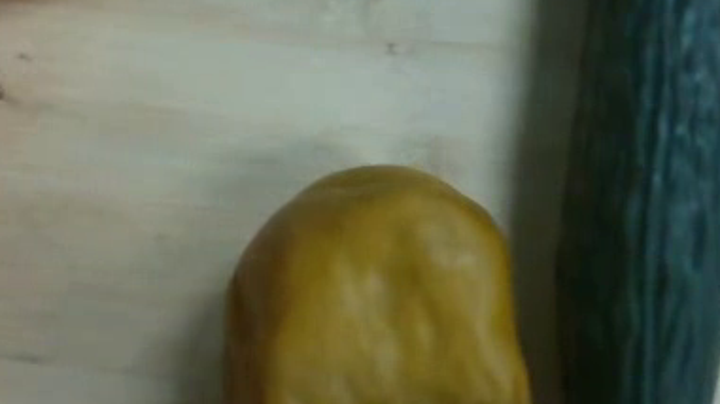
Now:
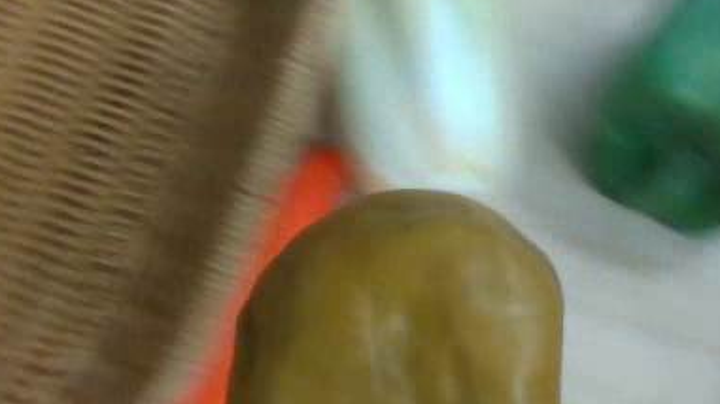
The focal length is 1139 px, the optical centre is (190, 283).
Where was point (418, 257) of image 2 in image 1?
moved
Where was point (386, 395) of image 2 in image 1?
moved
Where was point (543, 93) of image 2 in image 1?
out of view
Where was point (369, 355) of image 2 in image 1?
moved
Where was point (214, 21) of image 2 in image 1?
out of view
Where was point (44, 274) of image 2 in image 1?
out of view
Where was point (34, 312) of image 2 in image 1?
out of view
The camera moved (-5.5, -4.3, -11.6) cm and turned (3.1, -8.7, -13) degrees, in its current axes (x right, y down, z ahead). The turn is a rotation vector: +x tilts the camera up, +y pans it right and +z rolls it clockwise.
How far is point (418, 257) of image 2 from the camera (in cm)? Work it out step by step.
Match in image 1: it moved, so can't triangulate
Depth by eye ≈ 15.3 cm
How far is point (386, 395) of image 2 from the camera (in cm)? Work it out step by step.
Match in image 1: it moved, so can't triangulate
Depth by eye ≈ 14.9 cm
